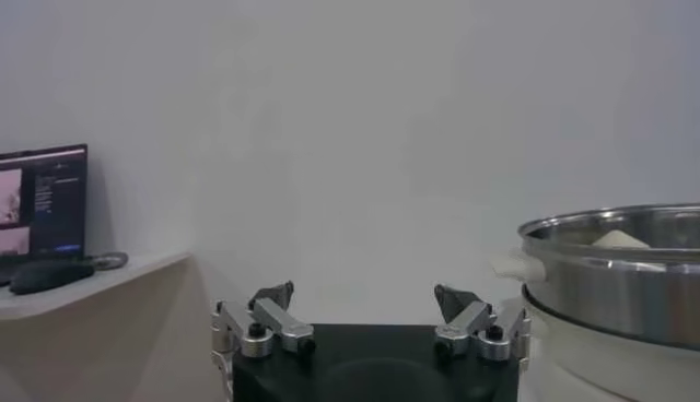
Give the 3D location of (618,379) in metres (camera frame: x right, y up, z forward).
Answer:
(0.221, -0.142, 0.295)

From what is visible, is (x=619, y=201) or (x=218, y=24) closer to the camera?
(x=619, y=201)

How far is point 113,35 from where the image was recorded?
791mm

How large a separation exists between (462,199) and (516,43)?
0.31 m

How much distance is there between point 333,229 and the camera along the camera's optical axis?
0.74 m

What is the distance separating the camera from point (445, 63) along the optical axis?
696mm

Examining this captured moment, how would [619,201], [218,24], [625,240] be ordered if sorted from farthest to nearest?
[218,24] > [619,201] > [625,240]

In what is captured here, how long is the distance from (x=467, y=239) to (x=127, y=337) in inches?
30.64

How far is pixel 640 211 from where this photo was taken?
1.506 ft

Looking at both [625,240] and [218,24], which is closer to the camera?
[625,240]

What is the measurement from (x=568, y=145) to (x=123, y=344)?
3.375 feet

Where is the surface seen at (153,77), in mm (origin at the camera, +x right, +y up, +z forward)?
(-428, 283, 781)

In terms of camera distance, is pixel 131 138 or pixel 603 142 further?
pixel 131 138

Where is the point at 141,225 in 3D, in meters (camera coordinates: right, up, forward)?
(-0.465, -0.042, 0.800)

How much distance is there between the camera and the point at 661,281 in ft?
0.87

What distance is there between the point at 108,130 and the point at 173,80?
0.19m

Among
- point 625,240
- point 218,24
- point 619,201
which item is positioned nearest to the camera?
point 625,240

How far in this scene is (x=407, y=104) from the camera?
0.71 m

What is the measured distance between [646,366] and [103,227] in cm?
95.8

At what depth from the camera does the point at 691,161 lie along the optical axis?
631 millimetres

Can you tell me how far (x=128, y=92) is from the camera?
79.0cm

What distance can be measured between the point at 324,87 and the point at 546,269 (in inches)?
21.46

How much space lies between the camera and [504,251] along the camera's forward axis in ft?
2.29
